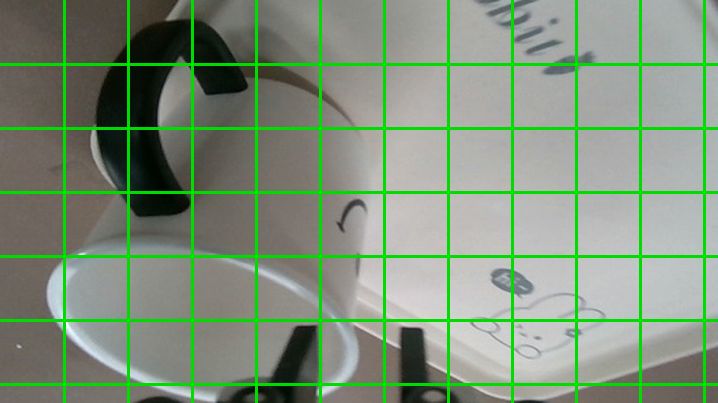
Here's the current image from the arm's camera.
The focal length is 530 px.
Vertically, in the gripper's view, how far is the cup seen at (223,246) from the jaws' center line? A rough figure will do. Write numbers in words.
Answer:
Up by five centimetres.
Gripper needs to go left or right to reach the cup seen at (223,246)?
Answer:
Left.
